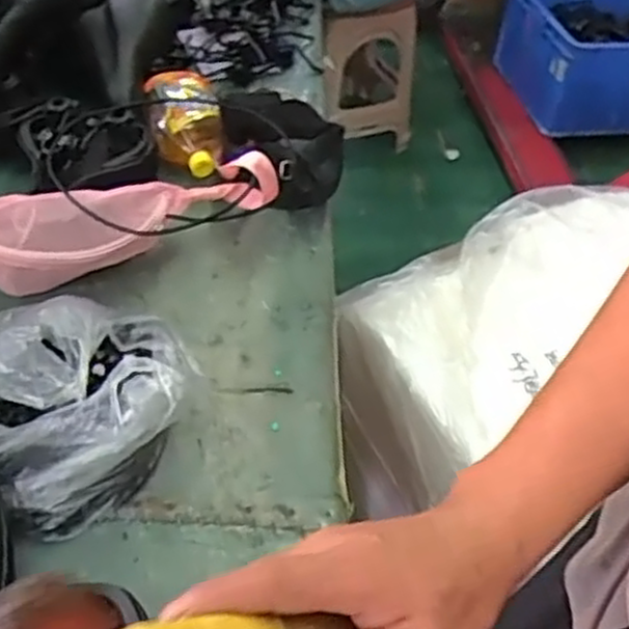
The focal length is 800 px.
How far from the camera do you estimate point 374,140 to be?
7.547 feet

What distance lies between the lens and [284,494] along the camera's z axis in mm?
765

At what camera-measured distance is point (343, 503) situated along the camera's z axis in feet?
2.501

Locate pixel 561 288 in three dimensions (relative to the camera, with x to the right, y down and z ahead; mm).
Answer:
(344, -38, 1169)

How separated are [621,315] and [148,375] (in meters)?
0.434

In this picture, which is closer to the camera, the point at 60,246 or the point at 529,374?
the point at 60,246

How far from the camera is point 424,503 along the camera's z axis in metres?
1.138

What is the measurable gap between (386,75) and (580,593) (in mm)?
2226

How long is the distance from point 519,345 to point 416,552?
77.4 centimetres

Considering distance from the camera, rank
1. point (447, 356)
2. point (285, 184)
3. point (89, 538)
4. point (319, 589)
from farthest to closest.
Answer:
point (447, 356) → point (285, 184) → point (89, 538) → point (319, 589)

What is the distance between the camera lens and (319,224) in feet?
3.444

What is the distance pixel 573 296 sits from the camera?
45.82 inches

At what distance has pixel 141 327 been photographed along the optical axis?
830 millimetres

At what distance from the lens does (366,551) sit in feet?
1.229

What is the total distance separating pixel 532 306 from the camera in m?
1.161

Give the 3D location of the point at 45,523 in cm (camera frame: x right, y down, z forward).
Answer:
(-24.2, 18.8, 70.8)

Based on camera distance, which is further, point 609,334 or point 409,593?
point 609,334

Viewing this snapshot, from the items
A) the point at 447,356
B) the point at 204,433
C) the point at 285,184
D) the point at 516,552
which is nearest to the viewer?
the point at 516,552

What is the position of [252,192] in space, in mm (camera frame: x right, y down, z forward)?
(-76, -149, 978)

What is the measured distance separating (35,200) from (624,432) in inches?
27.51

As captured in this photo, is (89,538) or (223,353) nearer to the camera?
(89,538)

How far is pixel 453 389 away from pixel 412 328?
11.6 centimetres

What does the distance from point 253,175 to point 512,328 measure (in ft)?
1.402
